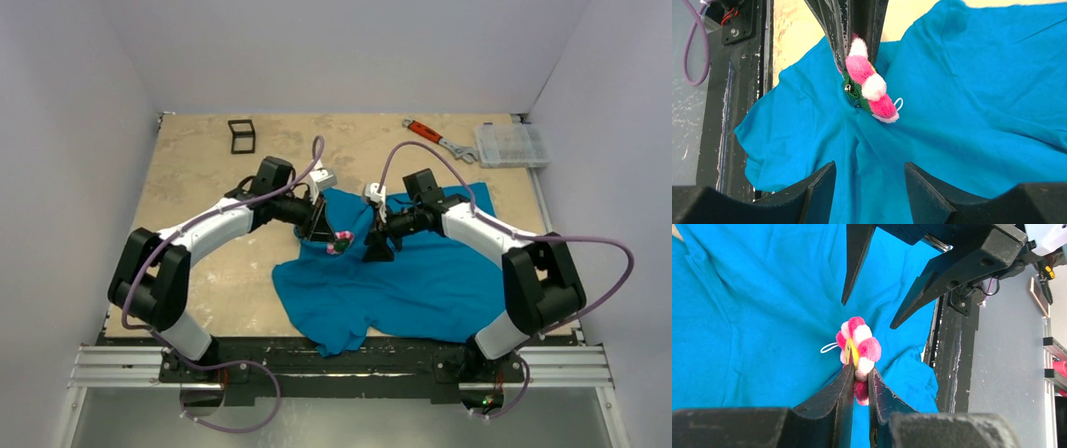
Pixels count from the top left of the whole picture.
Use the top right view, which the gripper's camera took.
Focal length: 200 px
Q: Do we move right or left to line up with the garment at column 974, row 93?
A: Right
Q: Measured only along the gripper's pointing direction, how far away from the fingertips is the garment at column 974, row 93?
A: 9.6 cm
